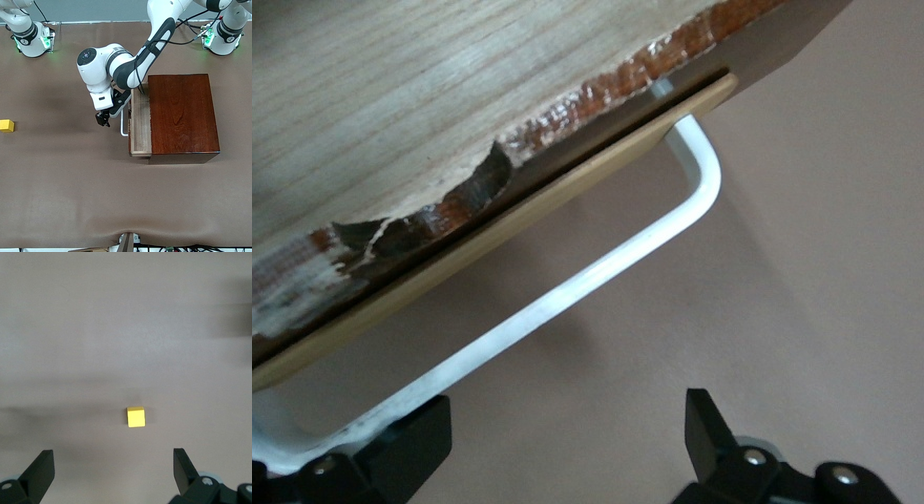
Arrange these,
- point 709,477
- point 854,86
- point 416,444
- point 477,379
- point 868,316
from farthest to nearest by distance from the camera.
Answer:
point 854,86, point 868,316, point 477,379, point 416,444, point 709,477

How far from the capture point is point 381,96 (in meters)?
0.17

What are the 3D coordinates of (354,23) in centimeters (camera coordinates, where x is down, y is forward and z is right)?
(-9.6, 16.6, -9.8)

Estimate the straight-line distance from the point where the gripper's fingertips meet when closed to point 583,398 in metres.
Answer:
0.11

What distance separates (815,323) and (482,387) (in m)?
0.23

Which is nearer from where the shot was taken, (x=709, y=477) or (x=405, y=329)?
(x=709, y=477)

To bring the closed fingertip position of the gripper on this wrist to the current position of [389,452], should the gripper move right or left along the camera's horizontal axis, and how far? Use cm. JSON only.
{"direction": "left", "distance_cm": 4.6}

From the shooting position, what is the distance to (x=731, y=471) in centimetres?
9.9

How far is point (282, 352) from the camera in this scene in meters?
0.11

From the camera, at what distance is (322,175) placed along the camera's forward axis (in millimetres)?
162

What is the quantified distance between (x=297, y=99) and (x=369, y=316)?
4.17 inches

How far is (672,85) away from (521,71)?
0.269 ft

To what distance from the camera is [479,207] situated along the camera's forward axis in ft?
0.33

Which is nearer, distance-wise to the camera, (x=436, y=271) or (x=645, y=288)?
(x=436, y=271)

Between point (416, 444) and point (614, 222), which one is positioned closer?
point (416, 444)

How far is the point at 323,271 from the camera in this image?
0.307ft

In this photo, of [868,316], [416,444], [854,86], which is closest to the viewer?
[416,444]

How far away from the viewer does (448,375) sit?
124 mm

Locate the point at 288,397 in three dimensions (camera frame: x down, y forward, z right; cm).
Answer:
(9.0, 25.7, -19.2)

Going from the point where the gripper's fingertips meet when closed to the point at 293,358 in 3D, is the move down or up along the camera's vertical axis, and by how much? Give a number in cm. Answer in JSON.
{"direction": "up", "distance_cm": 3.2}

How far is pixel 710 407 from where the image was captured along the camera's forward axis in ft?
0.43

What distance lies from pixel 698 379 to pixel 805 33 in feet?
0.69

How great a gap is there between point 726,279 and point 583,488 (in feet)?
0.55

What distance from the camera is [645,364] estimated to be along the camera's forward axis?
27.4 centimetres

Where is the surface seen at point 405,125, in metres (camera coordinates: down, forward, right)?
(-0.053, 0.164, -0.075)

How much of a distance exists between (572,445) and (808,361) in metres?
0.17

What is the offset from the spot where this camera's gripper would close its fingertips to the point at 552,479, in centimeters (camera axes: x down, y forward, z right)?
(8.1, 9.6, -1.4)
